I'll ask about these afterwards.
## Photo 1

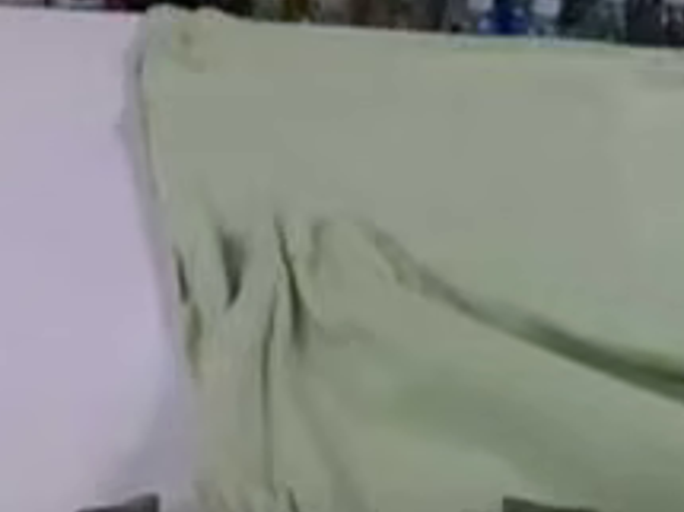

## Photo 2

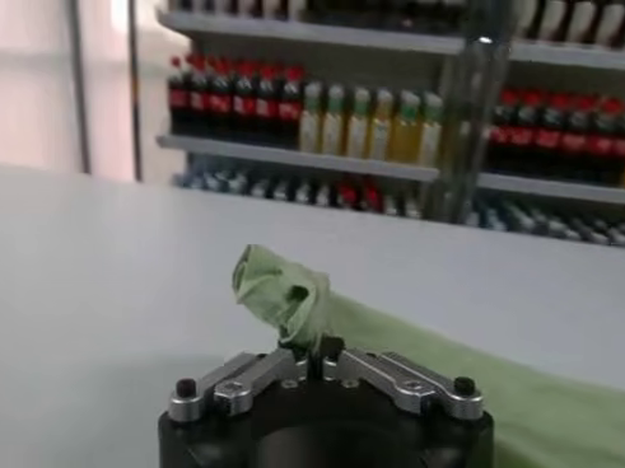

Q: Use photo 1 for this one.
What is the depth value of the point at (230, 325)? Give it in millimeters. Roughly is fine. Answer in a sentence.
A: The point at (230, 325) is at a depth of 300 mm.
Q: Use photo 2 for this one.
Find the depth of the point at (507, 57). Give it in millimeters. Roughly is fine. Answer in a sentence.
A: The image puts the point at (507, 57) at a depth of 1088 mm.
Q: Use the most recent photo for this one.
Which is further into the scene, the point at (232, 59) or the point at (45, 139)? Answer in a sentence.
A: Of the two, the point at (232, 59) and the point at (45, 139), the farther is the point at (45, 139).
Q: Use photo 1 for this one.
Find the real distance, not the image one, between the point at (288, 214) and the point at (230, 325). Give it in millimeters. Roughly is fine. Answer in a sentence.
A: The point at (288, 214) and the point at (230, 325) sit about 63 mm from each other.
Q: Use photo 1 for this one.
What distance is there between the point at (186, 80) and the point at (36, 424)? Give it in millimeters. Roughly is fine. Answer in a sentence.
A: The distance from the point at (186, 80) to the point at (36, 424) is 205 mm.
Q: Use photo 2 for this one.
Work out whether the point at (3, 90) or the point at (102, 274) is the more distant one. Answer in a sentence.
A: Of the point at (3, 90) and the point at (102, 274), the camera is farther from the point at (3, 90).
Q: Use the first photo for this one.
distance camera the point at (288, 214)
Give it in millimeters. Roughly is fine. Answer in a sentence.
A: In camera coordinates, the point at (288, 214) has a depth of 352 mm.
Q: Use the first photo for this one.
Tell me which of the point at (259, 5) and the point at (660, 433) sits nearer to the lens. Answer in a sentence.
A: Of the two, the point at (259, 5) and the point at (660, 433), the one nearest the camera is the point at (660, 433).
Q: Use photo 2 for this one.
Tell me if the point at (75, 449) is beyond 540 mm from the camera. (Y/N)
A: N.
